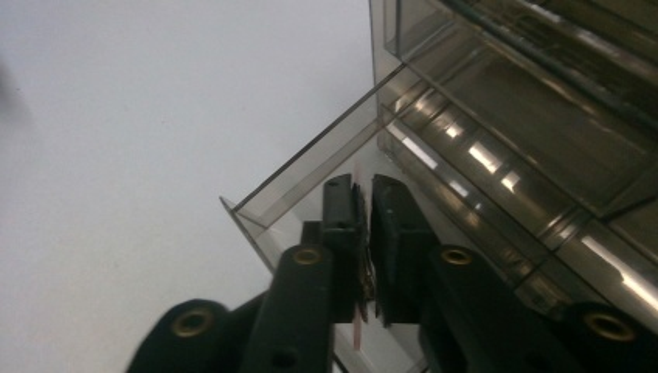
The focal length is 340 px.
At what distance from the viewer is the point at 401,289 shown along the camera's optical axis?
77mm

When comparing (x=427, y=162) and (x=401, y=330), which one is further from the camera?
(x=427, y=162)

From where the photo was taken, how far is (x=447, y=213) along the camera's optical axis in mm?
157

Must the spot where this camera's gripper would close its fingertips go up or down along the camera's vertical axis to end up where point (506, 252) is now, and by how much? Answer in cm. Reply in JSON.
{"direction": "down", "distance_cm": 2.0}

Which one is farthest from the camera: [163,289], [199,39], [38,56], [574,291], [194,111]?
[38,56]

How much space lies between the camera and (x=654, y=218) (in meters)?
0.068

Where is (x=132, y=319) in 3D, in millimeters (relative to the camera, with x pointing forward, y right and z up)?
(166, -97, -65)

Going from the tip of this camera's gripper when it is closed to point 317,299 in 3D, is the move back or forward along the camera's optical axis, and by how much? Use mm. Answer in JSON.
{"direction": "back", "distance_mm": 53}

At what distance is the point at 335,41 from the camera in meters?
0.209

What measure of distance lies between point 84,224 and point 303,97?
145 mm

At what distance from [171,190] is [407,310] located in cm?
15.6

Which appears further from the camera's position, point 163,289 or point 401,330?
point 163,289

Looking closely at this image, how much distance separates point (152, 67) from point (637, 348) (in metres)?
0.265

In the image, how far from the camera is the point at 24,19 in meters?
0.275

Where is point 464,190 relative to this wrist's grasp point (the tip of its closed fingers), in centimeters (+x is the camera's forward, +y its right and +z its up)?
(4.6, 5.6, 0.7)

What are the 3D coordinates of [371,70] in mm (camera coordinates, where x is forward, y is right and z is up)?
(196, 26, 68)

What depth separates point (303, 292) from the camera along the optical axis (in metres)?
0.061

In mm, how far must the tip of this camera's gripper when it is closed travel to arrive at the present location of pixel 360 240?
32

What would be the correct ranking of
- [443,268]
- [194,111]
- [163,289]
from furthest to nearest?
1. [194,111]
2. [163,289]
3. [443,268]

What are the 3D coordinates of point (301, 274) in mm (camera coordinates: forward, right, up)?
(67, -5, -17)

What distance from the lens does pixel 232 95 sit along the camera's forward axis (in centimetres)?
20.7

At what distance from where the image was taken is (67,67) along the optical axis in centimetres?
24.4

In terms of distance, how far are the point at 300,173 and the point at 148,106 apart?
153mm

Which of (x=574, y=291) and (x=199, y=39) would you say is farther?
(x=199, y=39)

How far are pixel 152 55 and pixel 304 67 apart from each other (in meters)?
0.113

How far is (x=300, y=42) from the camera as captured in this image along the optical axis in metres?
0.214

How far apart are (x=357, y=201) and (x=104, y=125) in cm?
20.0
